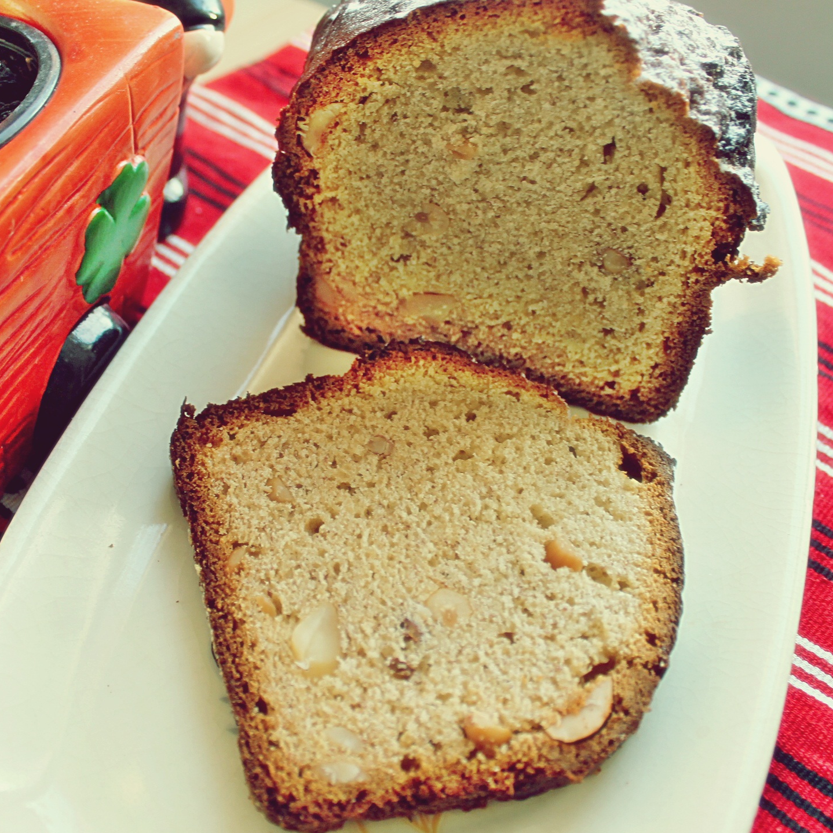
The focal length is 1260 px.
1. Guess how far the green leaf decoration at (113, 230) is from the lens. A rough figure will do. Reply in plain English.
The distance between the lens and the green leaf decoration at (113, 230) is 27 cm.
2. Width across the cut slice of cake at (426, 583), please. A rough figure will do. Reply in plain English.
The estimated width of the cut slice of cake at (426, 583) is 10 cm.
3. How long is the green leaf decoration at (113, 230), measured along its longest visible side? A rough figure will do. Reply in plain English.
Based on the photo, the length of the green leaf decoration at (113, 230) is estimated at 3 cm.
